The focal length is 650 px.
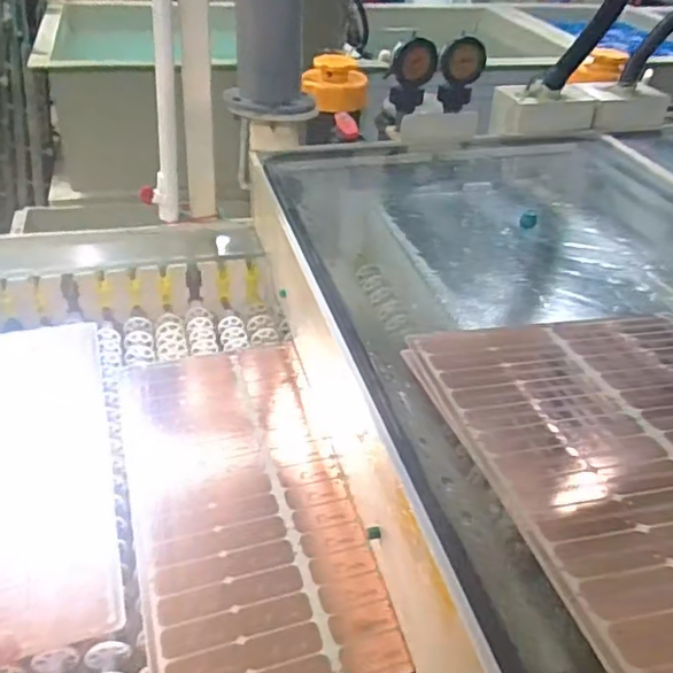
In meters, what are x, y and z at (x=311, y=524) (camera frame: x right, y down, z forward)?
(-0.026, 0.200, 0.691)

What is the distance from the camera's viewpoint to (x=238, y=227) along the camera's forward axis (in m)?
1.058

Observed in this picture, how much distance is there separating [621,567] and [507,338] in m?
0.304

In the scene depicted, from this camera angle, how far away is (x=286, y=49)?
1.027 metres

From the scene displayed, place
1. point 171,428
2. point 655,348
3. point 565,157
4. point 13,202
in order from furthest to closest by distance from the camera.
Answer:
point 13,202 → point 565,157 → point 171,428 → point 655,348

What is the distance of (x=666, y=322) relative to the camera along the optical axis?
0.691 m

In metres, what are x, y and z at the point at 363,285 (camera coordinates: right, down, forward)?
(0.042, -0.080, 1.020)

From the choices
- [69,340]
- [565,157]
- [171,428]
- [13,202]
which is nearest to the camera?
[171,428]

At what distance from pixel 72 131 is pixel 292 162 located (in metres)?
1.308

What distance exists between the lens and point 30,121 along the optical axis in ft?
6.681

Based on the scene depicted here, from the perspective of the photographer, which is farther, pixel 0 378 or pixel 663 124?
pixel 663 124

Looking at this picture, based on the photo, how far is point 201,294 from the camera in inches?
39.69

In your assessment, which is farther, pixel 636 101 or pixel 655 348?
pixel 636 101

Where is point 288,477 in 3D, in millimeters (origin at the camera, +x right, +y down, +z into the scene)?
(-53, 158, 727)

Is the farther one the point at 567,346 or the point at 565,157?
the point at 565,157

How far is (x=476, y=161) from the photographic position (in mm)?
1042

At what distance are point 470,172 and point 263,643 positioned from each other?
767 mm

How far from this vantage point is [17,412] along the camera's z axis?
79.0 centimetres

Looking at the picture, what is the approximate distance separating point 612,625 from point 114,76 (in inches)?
79.36

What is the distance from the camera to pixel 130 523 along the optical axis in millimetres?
673

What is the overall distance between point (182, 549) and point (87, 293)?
0.461m

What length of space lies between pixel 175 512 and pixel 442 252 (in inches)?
17.98

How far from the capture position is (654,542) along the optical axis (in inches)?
16.57
